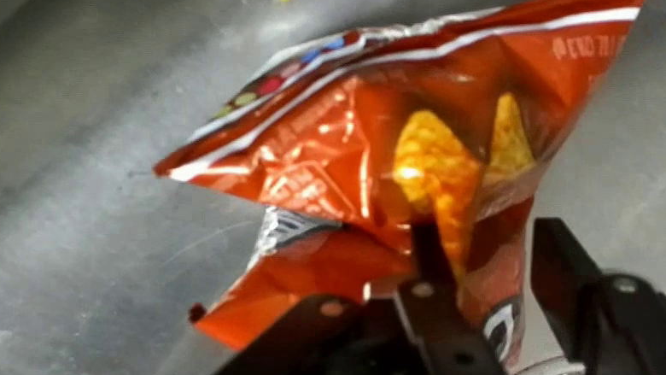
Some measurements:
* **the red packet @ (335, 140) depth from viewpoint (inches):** 6.0
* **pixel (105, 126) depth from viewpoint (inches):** 7.9
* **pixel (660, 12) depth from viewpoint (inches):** 7.7
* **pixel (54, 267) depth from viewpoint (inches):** 8.6
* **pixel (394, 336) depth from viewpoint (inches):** 4.6
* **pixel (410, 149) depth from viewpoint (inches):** 5.7
